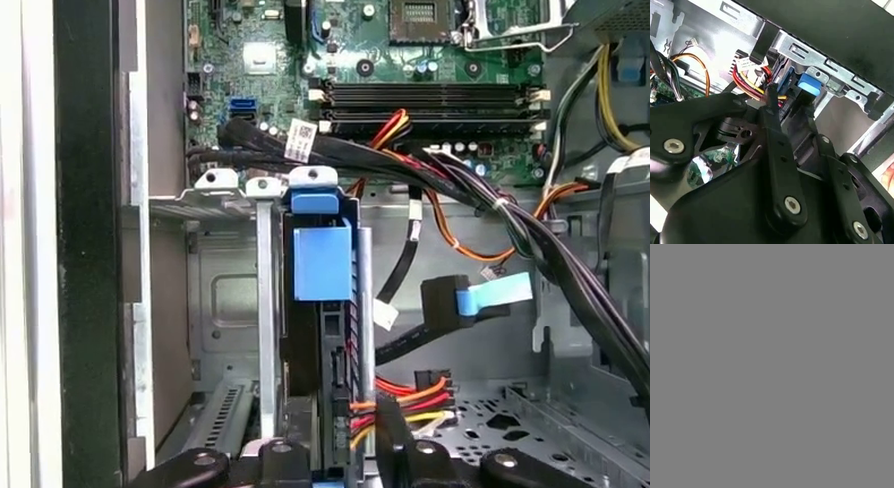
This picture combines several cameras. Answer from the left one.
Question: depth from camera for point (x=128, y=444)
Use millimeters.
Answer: About 144 millimeters.

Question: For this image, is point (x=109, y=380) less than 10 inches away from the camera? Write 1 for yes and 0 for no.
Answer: 1

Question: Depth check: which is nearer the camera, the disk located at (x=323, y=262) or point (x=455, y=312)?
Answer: Should be point (x=455, y=312).

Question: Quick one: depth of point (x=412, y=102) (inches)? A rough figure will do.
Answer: Depth: 12 inches.

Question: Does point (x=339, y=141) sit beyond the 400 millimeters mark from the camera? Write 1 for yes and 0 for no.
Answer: 0

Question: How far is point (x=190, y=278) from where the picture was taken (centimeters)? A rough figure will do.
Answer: Around 31 centimeters.

